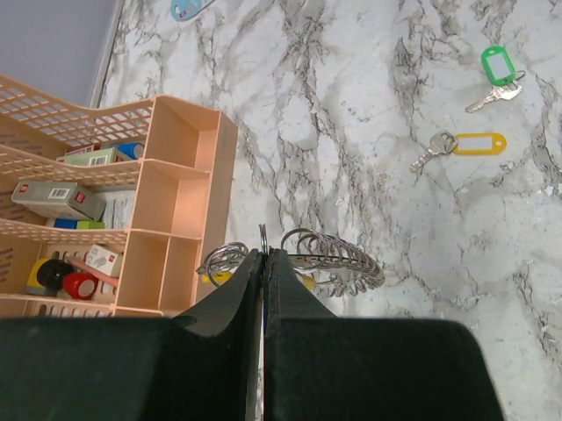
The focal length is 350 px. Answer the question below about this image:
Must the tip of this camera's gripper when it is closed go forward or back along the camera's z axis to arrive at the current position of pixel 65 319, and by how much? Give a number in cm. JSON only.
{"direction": "back", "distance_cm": 11.6}

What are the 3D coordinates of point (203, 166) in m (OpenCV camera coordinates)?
(-0.108, -0.066, 0.460)

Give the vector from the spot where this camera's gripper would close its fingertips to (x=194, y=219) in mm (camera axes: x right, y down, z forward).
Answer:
(-101, -13, 266)

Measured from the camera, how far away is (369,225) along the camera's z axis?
35.7 centimetres

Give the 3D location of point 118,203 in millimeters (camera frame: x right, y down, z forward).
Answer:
(-233, -17, 481)

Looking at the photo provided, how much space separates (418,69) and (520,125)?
122mm

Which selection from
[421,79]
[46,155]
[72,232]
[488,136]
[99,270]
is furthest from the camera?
[46,155]

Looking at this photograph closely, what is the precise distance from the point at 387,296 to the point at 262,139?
0.791 ft

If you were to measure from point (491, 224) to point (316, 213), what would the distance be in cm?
17.0

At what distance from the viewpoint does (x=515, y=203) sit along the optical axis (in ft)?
1.020

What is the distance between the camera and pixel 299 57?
451 millimetres

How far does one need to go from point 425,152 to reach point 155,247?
31.2 cm

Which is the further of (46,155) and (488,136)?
(46,155)

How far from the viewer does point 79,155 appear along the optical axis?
0.475m

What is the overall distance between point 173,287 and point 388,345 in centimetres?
37.4

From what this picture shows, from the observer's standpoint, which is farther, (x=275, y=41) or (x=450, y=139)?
(x=275, y=41)

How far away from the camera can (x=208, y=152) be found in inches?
18.28

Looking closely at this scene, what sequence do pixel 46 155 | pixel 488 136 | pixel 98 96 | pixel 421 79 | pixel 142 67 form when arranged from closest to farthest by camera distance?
pixel 488 136
pixel 421 79
pixel 46 155
pixel 142 67
pixel 98 96

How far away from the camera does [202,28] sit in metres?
0.542

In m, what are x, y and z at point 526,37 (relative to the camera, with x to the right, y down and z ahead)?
(0.247, -0.181, 0.347)

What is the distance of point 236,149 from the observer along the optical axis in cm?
45.0

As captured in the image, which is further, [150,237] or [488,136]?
[150,237]

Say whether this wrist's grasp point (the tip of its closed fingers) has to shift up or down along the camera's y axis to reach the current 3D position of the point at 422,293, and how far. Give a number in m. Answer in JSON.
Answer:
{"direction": "down", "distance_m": 0.055}

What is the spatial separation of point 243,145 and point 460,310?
1.015 ft

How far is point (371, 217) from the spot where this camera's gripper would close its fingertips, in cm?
23.2

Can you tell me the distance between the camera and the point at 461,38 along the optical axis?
373 millimetres

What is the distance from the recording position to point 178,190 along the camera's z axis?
43.5cm
